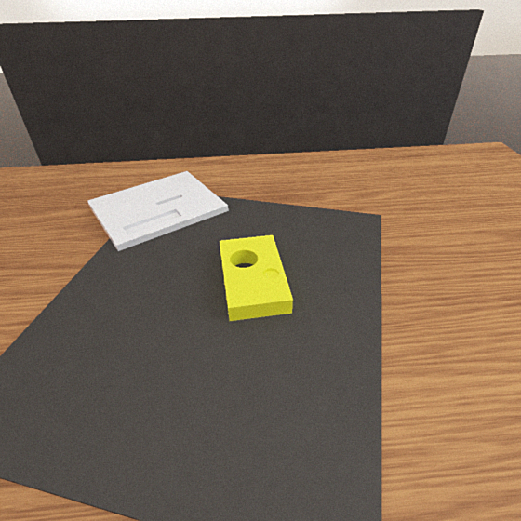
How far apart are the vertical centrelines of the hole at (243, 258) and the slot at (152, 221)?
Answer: 145 millimeters
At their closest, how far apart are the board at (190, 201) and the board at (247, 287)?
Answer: 73 millimeters
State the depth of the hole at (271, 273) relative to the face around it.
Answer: 3 millimeters
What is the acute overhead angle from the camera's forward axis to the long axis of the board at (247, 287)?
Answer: 8 degrees
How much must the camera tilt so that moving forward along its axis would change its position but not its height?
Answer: 40 degrees
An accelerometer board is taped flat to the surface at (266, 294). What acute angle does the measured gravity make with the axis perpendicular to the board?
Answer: 0 degrees
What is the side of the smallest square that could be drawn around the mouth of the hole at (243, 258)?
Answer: 30 millimeters
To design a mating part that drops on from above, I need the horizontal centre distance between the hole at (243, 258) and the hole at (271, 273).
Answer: 36 millimeters
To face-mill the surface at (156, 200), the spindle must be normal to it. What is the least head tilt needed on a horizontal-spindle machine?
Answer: 87 degrees
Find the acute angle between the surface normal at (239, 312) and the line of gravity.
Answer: 90 degrees
